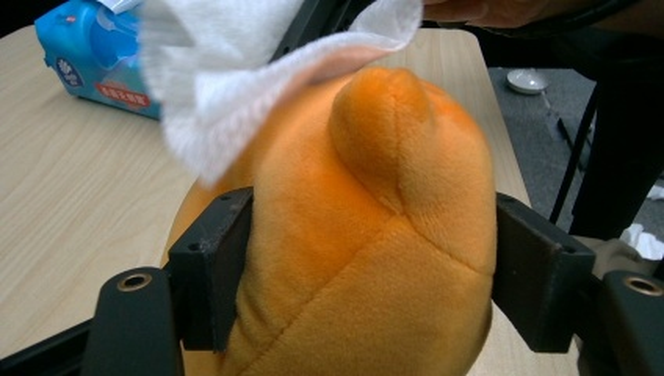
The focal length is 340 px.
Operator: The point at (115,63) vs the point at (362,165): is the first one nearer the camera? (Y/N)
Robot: N
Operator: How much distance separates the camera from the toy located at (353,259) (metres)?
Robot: About 0.07 m
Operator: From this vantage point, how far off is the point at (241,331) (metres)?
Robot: About 0.07 m
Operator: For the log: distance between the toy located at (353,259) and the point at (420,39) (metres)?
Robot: About 0.37 m
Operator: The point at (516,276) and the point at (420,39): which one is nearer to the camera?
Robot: The point at (516,276)
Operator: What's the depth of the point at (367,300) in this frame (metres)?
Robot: About 0.07 m
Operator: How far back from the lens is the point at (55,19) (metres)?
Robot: About 0.28 m
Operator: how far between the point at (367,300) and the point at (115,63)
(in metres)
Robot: About 0.28 m
